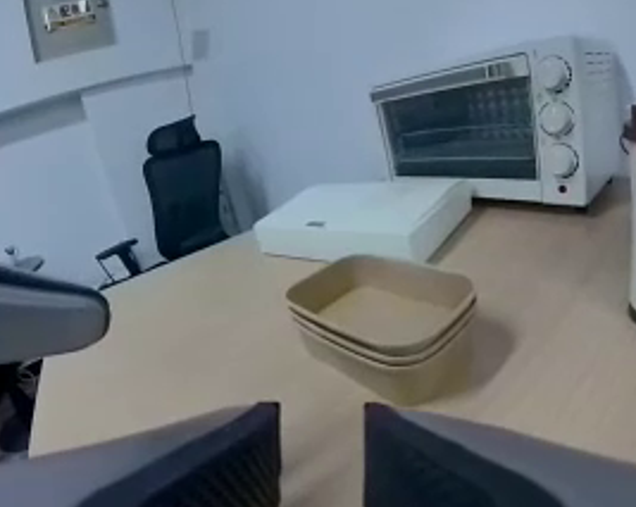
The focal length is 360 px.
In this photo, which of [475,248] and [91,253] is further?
[91,253]

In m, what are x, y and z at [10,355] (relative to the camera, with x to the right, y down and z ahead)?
(-0.119, 0.042, 0.114)

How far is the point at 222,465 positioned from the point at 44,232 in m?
2.238

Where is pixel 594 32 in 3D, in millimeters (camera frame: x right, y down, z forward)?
(528, -414, 510)

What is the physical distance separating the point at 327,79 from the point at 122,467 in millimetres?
1305

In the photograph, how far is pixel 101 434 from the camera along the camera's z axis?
302 mm

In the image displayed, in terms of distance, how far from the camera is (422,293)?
356 mm

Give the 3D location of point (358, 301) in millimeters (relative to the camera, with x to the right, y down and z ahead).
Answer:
(45, 54, 402)

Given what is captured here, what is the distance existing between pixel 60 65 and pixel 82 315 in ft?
7.182

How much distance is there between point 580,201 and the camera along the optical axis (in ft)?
1.527

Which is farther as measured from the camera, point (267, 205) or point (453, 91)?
point (267, 205)

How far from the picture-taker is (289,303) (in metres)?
0.343

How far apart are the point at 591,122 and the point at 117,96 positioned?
7.141ft

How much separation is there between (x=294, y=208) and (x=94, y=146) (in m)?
1.733

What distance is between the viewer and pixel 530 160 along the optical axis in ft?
1.683

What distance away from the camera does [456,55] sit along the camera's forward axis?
0.772 metres

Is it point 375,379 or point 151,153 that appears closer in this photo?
point 375,379

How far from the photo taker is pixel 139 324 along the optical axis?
1.680 feet

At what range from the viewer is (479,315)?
349 millimetres

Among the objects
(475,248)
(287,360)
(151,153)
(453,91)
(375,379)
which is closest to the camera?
(375,379)

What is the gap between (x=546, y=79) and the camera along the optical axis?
16.69 inches

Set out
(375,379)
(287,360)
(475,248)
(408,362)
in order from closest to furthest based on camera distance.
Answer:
(408,362)
(375,379)
(287,360)
(475,248)

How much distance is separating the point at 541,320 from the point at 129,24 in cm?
236.3
